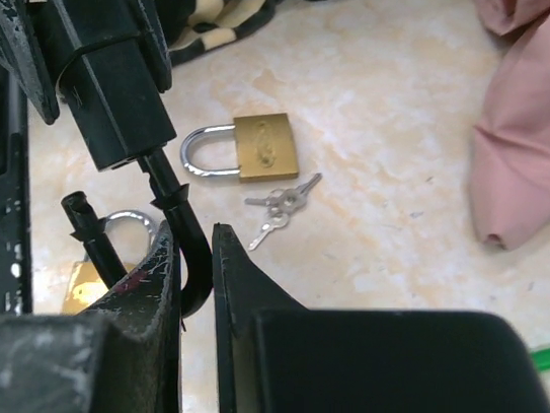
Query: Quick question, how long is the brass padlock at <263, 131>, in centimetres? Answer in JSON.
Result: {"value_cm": 10.1}
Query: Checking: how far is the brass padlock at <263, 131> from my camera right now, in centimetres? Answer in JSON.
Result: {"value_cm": 39.1}
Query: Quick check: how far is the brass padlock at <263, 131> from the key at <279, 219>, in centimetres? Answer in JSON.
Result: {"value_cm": 8.2}
